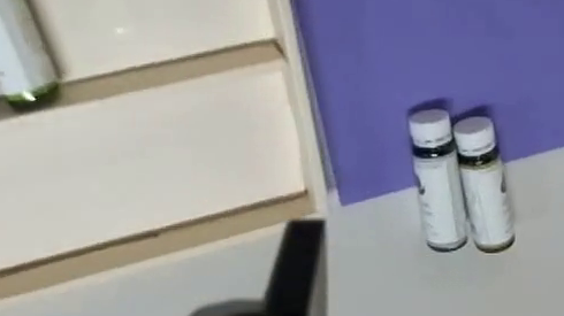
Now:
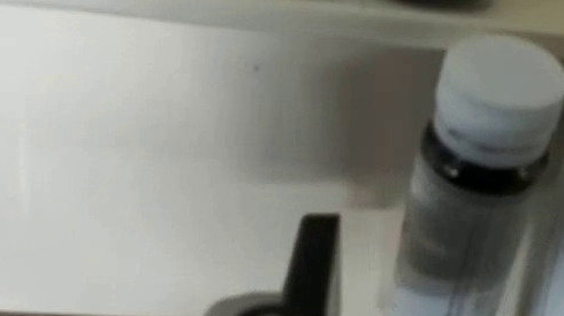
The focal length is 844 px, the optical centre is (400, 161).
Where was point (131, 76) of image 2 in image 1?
out of view
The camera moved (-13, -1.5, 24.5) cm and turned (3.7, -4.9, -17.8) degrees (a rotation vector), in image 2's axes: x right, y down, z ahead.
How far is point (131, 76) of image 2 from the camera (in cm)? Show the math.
Match in image 1: out of view, so can't triangulate
Estimated depth ~ 17.6 cm
